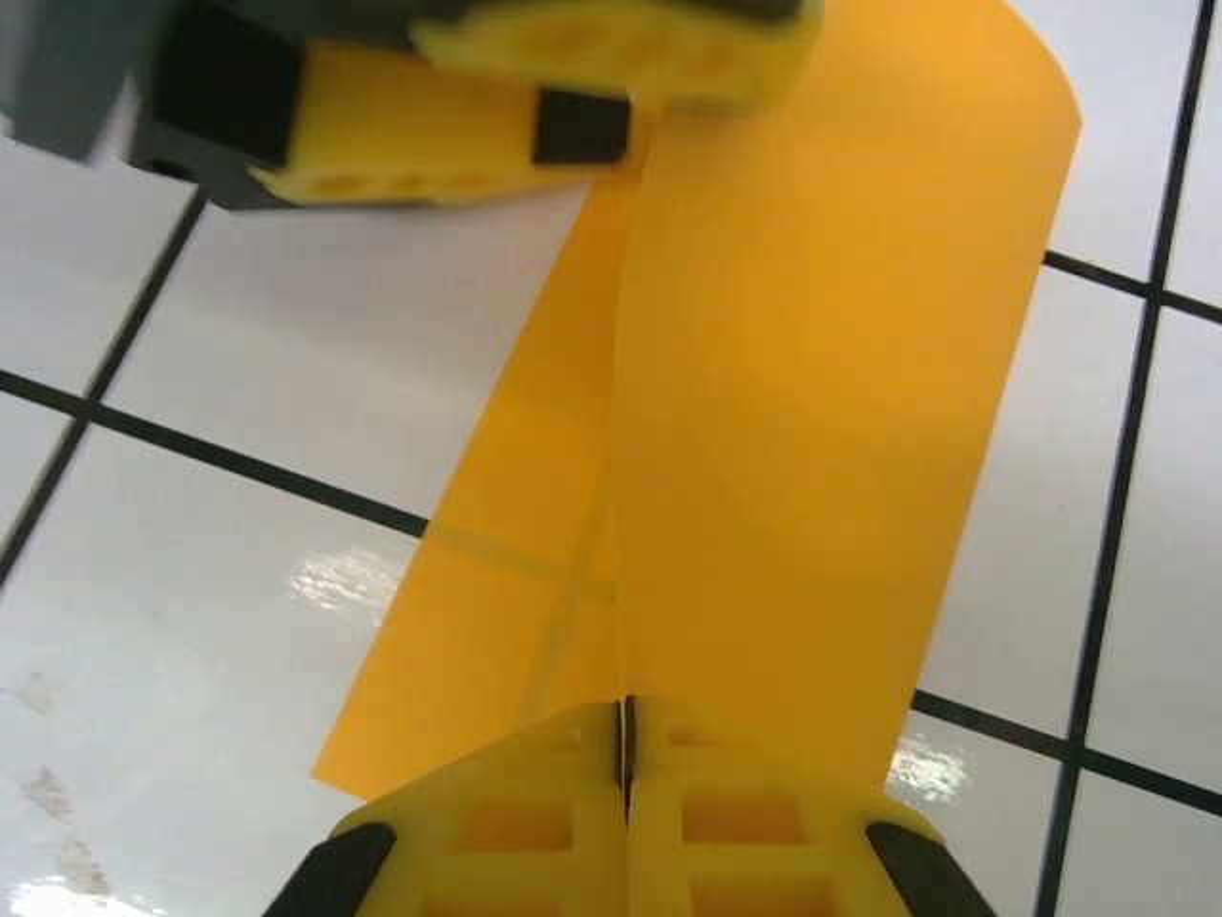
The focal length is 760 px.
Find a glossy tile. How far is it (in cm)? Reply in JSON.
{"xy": [982, 791], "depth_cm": 13.9}
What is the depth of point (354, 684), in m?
0.14
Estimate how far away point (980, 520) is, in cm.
15.0
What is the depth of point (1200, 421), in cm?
15.8
